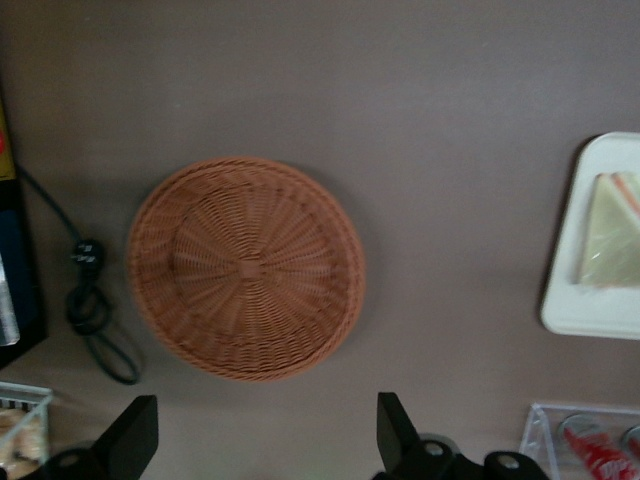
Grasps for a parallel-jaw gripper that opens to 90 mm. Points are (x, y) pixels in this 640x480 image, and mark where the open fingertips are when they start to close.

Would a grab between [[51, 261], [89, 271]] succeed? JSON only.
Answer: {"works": false, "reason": "finger_hits_object"}

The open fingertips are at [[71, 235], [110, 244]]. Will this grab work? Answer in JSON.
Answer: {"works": false, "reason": "slips"}

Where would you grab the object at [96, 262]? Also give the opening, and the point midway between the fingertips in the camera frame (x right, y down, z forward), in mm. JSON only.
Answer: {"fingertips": [[64, 254], [115, 262]], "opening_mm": 70, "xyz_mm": [-312, 18, 516]}

